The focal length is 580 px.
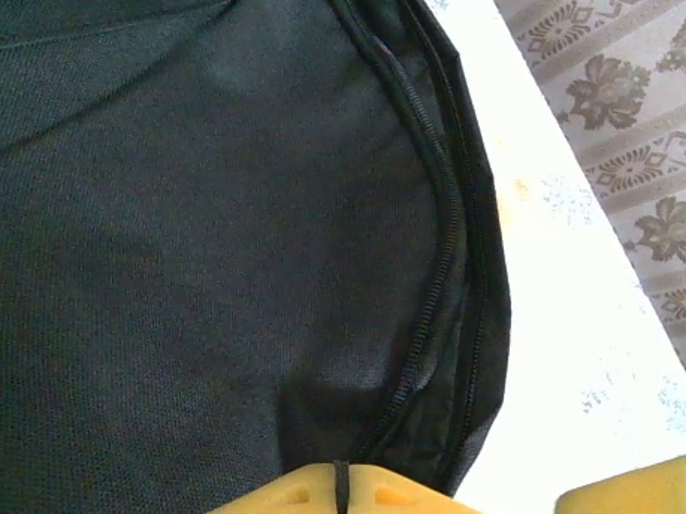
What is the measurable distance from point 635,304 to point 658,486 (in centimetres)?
42.7

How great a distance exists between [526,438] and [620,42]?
1.114ft

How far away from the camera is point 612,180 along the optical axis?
1.802ft

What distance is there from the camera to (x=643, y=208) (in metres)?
0.541

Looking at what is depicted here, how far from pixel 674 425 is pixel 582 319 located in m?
0.141

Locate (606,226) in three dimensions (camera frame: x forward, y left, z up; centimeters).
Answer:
(50.0, -22.4, 2.6)

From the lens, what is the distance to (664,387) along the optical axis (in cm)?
49.0

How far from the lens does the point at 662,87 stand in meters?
0.488

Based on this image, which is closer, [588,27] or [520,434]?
[520,434]

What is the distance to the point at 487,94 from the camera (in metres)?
0.450

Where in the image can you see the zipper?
(444,251)

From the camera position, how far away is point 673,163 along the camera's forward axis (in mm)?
507

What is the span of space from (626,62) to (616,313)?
21.1 centimetres

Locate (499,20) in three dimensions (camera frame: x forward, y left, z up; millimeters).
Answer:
(487, -129, 194)

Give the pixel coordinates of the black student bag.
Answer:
(115, 221)

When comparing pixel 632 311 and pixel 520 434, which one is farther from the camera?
pixel 632 311

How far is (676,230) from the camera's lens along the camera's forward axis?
1.737ft

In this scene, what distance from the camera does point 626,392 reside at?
0.456 metres
